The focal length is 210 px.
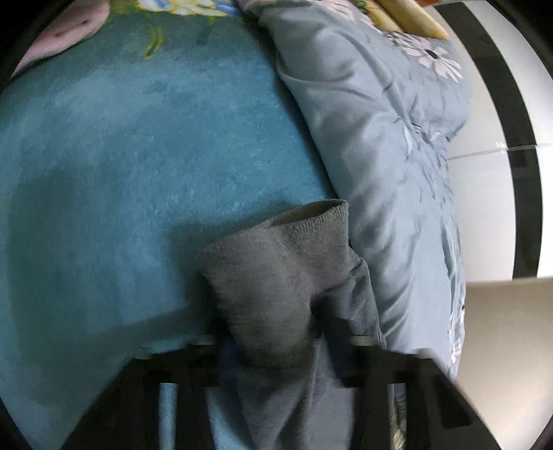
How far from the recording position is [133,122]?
0.084 metres

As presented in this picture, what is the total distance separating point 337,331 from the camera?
0.086m

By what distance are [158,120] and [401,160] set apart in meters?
0.208

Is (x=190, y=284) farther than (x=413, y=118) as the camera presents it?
No

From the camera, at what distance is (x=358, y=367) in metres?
0.066

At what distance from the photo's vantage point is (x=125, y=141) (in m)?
0.082

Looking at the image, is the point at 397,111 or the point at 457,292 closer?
the point at 397,111

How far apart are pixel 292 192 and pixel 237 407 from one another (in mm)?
162

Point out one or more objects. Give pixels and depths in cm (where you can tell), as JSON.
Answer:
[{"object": "pale blue flowered duvet", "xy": [380, 138], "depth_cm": 14.8}, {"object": "teal blanket", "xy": [138, 172], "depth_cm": 8.9}, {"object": "grey garment", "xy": [276, 277], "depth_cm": 9.8}, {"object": "pink cloth", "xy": [59, 35]}]

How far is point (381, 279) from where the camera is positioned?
19.0cm

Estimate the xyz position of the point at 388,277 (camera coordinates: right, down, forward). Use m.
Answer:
(0.107, 0.033, 0.187)

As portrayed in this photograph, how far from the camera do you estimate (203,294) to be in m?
0.111

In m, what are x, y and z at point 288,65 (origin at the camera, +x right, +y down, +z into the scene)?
(0.008, -0.157, 0.140)

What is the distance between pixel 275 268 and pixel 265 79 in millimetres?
164

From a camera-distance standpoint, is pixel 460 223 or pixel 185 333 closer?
pixel 185 333

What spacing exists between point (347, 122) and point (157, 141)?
136 mm

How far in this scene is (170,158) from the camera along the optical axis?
0.330 feet

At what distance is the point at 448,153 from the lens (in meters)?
0.940
